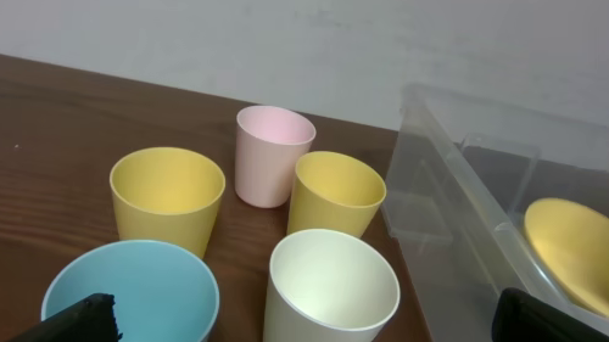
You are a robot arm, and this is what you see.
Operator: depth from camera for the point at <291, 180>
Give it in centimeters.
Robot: 37.6 centimeters
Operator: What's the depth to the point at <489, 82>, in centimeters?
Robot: 59.2 centimeters
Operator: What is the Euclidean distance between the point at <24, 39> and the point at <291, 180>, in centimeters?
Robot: 44.1 centimeters
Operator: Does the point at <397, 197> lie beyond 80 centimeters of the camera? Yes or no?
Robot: no
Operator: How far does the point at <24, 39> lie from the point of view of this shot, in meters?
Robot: 0.528 meters
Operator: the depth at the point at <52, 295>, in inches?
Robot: 6.9 inches
